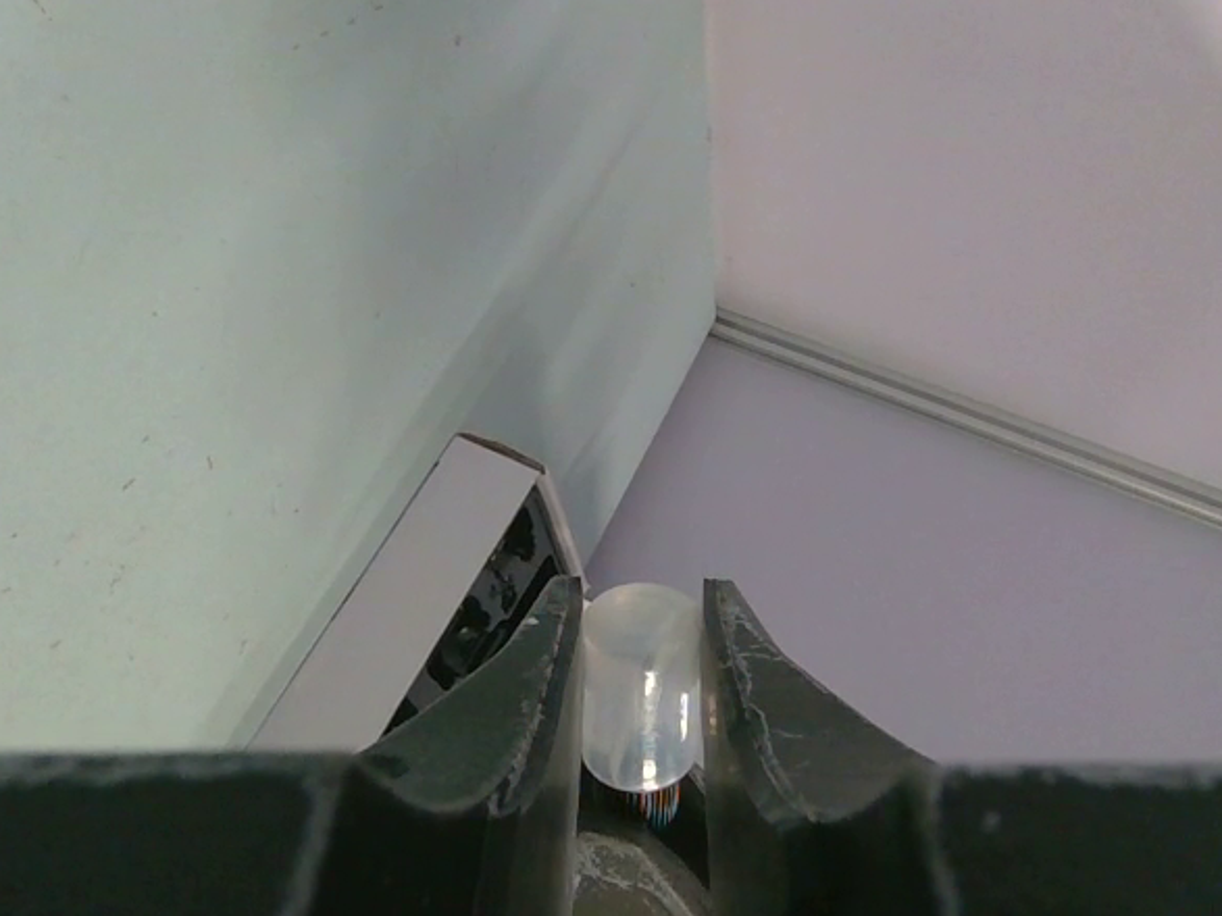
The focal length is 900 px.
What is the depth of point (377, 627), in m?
0.48
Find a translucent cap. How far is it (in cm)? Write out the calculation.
Location: (642, 621)
Opposite edges: (642, 583), (642, 790)
Size in pixels = 790 - 583 = 207 px
True size ≈ 3.5 cm
Depth = focal length · true size / size in pixels = 900 · 3.5 / 207 = 15.2 cm
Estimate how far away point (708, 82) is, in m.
0.70
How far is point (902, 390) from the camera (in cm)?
98.9
